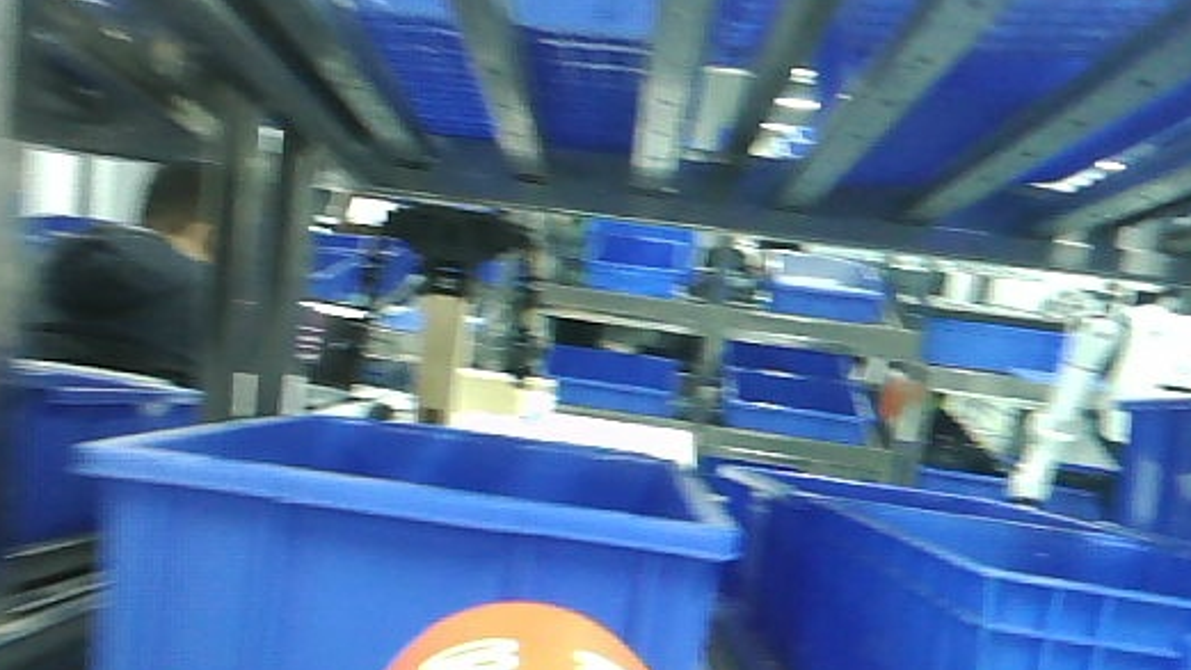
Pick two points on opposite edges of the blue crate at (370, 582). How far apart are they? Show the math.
Actual size: about 31.4 cm
Endpoints: (111, 597), (718, 563)
Size in the image = sqrt((718 - 111)^2 + (597 - 563)^2) = 608 px
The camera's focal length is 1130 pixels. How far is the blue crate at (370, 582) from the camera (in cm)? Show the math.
Distance = focal length * actual size / size in the image = 1130 * 31.4 / 608 = 58.4 cm
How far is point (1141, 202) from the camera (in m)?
1.052
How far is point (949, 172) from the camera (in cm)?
111.9
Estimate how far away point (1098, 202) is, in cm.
110.9
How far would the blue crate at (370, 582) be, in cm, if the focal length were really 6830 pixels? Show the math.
Distance = focal length * actual size / size in the image = 6830 * 31.4 / 608 = 352.7 cm
